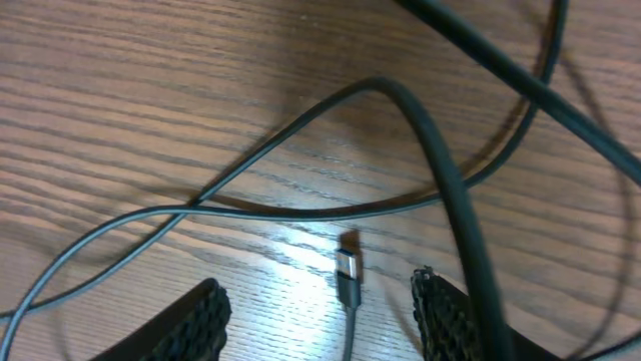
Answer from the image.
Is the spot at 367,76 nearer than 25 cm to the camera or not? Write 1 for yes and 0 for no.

1

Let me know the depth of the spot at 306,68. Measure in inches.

6.3 in

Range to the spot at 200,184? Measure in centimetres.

17.6 cm

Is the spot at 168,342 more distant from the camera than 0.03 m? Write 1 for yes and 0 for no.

1

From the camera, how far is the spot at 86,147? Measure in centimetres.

17.7 cm

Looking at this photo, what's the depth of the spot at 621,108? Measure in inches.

6.0 in

